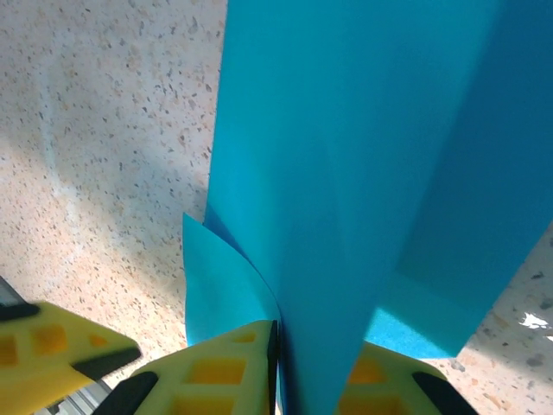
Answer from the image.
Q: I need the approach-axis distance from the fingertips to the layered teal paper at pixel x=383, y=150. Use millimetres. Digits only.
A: 16
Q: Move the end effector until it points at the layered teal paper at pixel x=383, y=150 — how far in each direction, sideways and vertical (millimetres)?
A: 26 to the right / 48 up
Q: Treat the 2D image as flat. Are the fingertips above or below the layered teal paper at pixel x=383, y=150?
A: below
